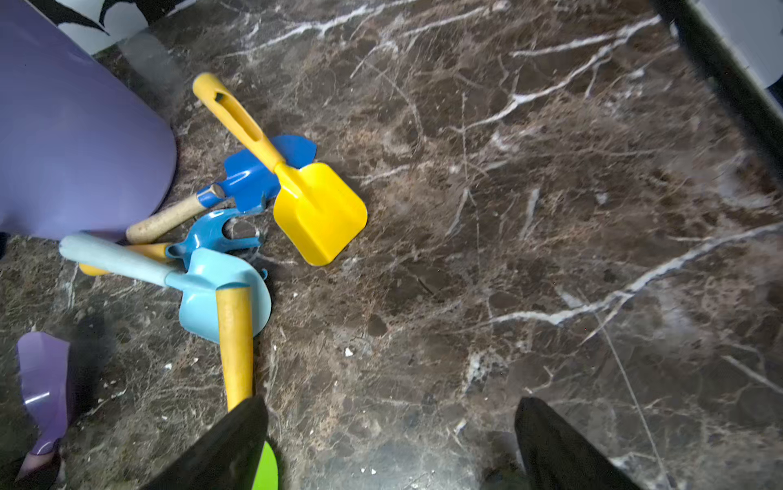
Query: what depth is the light blue scoop at pixel (216, 269) at
[m] Answer in a sentence.
Result: From where the picture was taken, the light blue scoop at pixel (216, 269) is about 0.251 m away.
Query: Are the gripper fingertips closer than 0.09 m to the yellow spade at pixel (319, 210)? Reply YES or NO.
Result: NO.
Query: What's the lateral misalignment of the light blue scoop at pixel (216, 269) relative to the jaws, in m? Answer in a sentence.
Result: Measured left/right from the fingertips, the light blue scoop at pixel (216, 269) sits 0.159 m left.
